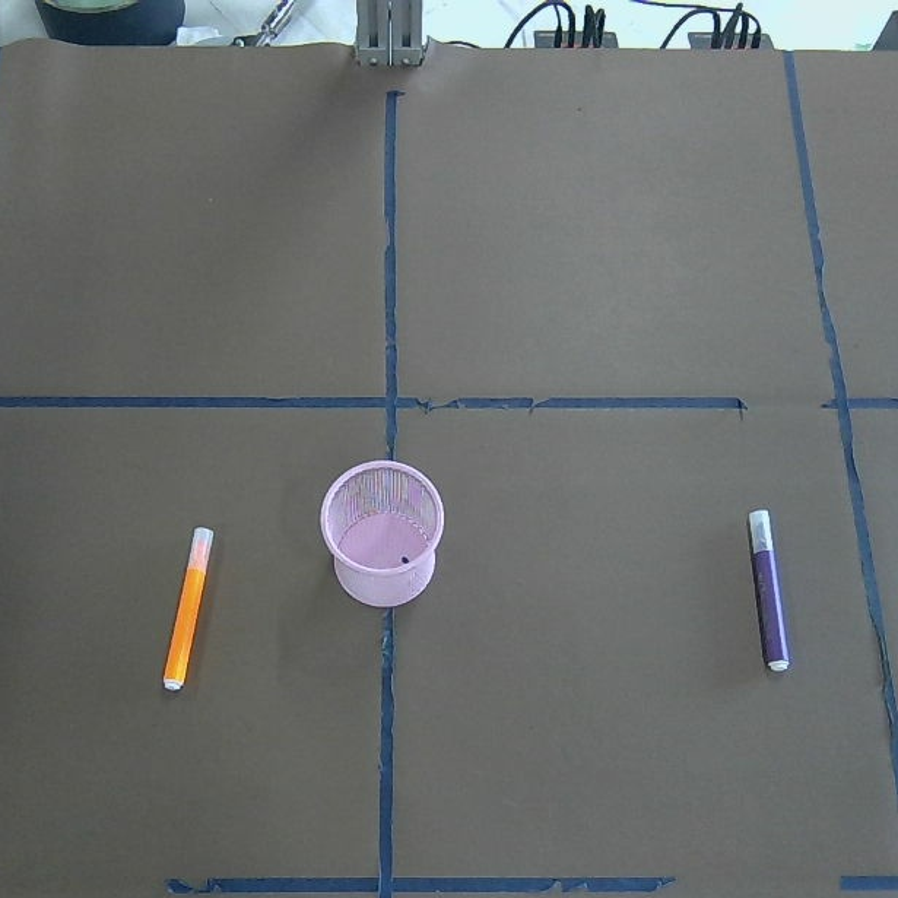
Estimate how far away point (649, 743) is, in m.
0.794
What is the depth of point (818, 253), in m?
0.957
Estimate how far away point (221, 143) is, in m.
0.994
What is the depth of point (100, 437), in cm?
88.6
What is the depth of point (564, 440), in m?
0.889
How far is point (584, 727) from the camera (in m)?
0.796
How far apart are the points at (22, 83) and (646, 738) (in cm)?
86.0
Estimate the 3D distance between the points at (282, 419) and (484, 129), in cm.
36.9
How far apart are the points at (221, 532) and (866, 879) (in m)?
0.569
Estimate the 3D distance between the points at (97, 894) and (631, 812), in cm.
40.5
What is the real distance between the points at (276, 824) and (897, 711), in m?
0.491
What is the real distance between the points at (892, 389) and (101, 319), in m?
0.712
